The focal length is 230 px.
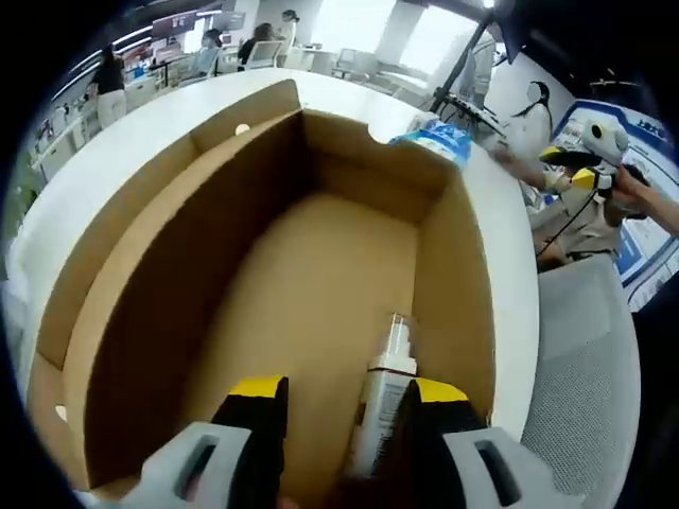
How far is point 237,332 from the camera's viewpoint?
0.452ft

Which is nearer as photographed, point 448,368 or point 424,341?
point 448,368

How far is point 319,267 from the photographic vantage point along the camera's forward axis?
18.0cm

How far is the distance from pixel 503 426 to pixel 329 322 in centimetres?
20.8

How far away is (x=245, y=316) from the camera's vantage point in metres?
0.145

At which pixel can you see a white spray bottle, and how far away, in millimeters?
[385, 398], 115 millimeters

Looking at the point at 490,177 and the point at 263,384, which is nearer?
the point at 263,384

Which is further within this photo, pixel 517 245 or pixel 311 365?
pixel 517 245

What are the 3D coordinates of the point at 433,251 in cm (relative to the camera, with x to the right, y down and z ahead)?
(7.0, -2.0, 17.6)

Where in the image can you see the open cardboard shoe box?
(158, 211)

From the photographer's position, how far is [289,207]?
0.667ft

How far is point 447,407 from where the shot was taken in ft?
0.245

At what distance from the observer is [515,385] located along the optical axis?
0.567ft

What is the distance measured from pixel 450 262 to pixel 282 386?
130 mm

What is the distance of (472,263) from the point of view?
11.7 centimetres

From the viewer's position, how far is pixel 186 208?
0.265ft

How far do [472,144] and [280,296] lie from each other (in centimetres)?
75.9

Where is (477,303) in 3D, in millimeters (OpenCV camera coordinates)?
(67, 14, 103)
